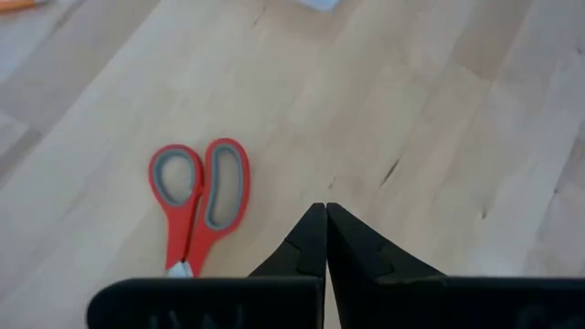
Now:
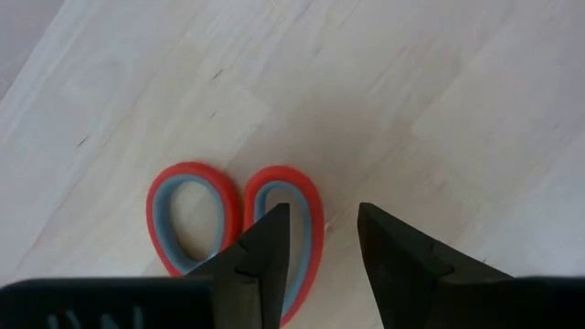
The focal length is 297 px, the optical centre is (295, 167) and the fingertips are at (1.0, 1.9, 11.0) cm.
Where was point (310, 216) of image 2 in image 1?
[241, 166]
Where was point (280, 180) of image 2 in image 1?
[223, 145]
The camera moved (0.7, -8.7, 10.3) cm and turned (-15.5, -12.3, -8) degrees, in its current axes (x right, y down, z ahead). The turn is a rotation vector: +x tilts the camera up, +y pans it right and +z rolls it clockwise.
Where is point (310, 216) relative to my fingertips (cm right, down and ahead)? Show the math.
In image 1: (241, 166)
Lens distortion: small
Corrected for the turn = (241, 166) rotated by (15.5, 12.3, 8) degrees = (311, 81)
Parallax in y = 81 - 216 = -135 px
Pixels from centre = 81 - 167 = -86 px
Depth = (focal length * move down - pixels from centre * move ahead) / parallax = (297 * (-8.7) - (-86) * 10.3) / (-135) = (-2583.9 - (-885.8)) / (-135) = -1698.1 / (-135) = 12.6 cm
Right of the camera = (x - centre x) * depth / focal length = (310 - 295) * 12.6 / 297 = 0.6 cm
Down from the camera = (y - centre y) * depth / focal length = (216 - 167) * 12.6 / 297 = 2.1 cm
Offset = (right, down, depth) - fingertips = (0.6, 2.1, 12.6) - (1.0, 1.9, 11.0) = (-0.4, 0.2, 1.6) cm
Between the fingers? maybe
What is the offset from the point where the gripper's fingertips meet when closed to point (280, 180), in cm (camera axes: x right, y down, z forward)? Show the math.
In image 1: (223, 145)
Lens distortion: small
Corrected for the turn = (223, 145) rotated by (15.5, 12.3, 8) degrees = (296, 56)
Parallax in y = 56 - 180 = -124 px
Pixels from centre = 56 - 167 = -111 px
Depth = (focal length * move down - pixels from centre * move ahead) / parallax = (297 * (-8.7) - (-111) * 10.3) / (-124) = (-2583.9 - (-1143.3)) / (-124) = -1440.6 / (-124) = 11.6 cm
Right of the camera = (x - centre x) * depth / focal length = (280 - 295) * 11.6 / 297 = -0.6 cm
Down from the camera = (y - centre y) * depth / focal length = (180 - 167) * 11.6 / 297 = 0.5 cm
Offset = (right, down, depth) - fingertips = (-0.6, 0.5, 11.6) - (1.0, 1.9, 11.0) = (-1.6, -1.4, 0.6) cm
Between the fingers? maybe
